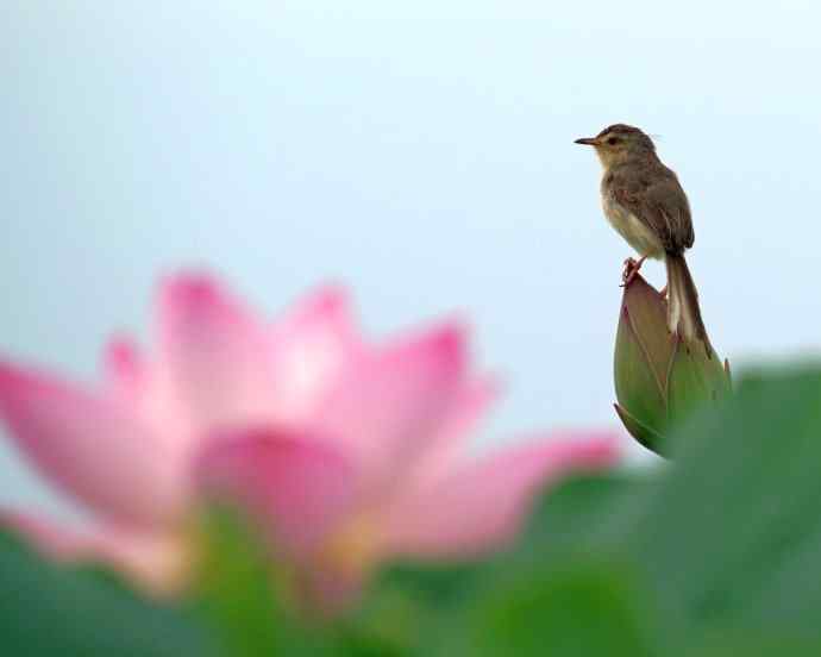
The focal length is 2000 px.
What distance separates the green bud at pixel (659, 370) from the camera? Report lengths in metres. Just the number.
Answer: 0.906
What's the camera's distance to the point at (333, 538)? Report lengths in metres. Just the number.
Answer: 0.531
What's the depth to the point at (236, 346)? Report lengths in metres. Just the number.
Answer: 0.551
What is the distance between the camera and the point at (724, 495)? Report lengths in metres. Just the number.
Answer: 0.524
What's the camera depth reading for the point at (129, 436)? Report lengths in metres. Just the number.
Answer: 0.536
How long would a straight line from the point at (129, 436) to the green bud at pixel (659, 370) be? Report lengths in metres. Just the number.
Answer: 0.415
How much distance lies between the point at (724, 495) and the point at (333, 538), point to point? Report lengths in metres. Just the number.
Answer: 0.103
